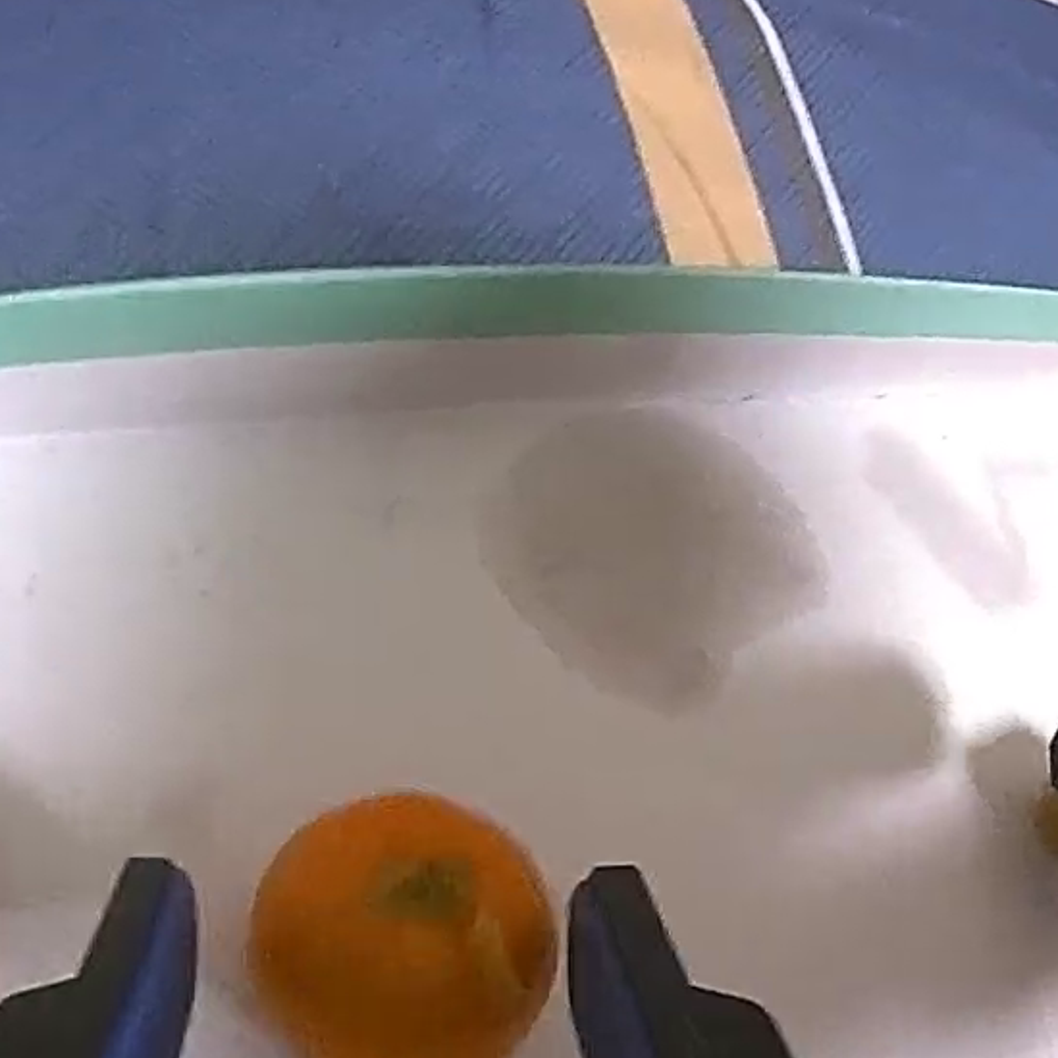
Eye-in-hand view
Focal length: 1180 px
I'm wondering whether the orange at (403, 941) is less wide than 0.06 meters. Reply YES or NO.
YES
Could you estimate how far the orange at (403, 941) is from the camera (m)?
0.121 meters
I'd like the distance from the camera to the tray at (542, 305). Measure in m.
0.172 meters
